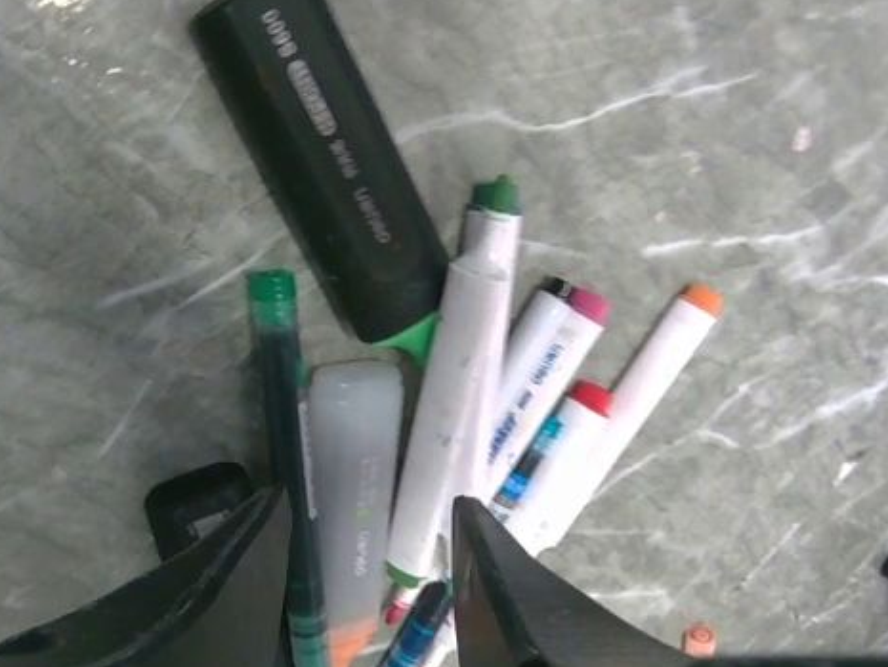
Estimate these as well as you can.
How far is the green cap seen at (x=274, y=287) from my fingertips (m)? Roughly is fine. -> I estimate 0.05 metres.
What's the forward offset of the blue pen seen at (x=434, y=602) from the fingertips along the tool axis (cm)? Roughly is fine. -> Approximately 2 centimetres.
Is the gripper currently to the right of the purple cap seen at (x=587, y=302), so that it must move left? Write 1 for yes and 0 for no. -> 0
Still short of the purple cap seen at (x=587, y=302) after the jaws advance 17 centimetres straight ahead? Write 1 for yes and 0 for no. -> 0
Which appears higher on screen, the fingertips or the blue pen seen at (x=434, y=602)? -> In the picture, the fingertips appear higher than the blue pen seen at (x=434, y=602).
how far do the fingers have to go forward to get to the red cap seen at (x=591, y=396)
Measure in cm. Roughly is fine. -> I'd say 7 centimetres.
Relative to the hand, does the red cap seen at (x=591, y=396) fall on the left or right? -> I'm going with right.
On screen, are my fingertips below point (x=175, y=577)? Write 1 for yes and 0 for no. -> 0.
